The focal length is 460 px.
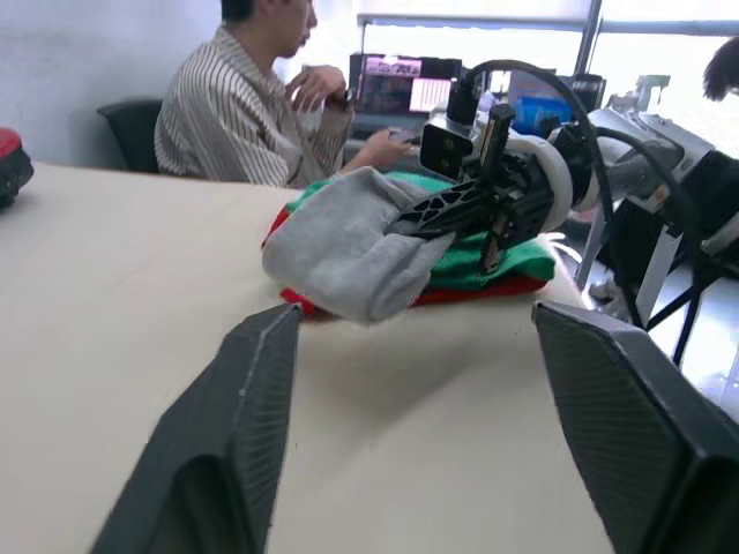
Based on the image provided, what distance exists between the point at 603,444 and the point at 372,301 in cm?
17.9

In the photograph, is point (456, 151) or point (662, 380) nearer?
point (662, 380)

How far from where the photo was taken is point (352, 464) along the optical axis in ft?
0.72

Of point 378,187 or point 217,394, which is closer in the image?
point 217,394

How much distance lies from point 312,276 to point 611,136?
218 millimetres

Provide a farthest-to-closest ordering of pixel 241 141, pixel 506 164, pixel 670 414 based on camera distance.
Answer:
pixel 241 141 > pixel 506 164 > pixel 670 414

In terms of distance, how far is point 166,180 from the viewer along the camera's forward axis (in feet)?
2.32

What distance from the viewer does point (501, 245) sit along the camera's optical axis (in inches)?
11.76

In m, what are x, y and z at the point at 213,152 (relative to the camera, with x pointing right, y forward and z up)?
(-0.315, 0.916, 0.248)

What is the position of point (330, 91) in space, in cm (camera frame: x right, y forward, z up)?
(-7.5, 90.9, 36.9)

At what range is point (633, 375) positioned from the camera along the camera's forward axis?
0.209 ft

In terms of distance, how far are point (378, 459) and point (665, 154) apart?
28.0 centimetres

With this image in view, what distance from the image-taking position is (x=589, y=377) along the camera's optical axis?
0.244 feet

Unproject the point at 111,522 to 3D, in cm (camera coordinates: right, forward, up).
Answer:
(-2.9, 5.1, -2.8)

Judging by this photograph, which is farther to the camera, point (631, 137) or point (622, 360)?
point (631, 137)

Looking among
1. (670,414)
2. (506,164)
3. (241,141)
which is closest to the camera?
(670,414)

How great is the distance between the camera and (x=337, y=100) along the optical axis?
3.144ft

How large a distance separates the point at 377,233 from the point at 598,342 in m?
0.20

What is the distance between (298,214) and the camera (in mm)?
273

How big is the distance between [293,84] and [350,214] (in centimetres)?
73.4

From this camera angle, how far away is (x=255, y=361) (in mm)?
68

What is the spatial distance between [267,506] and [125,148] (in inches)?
38.66

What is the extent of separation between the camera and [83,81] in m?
0.80
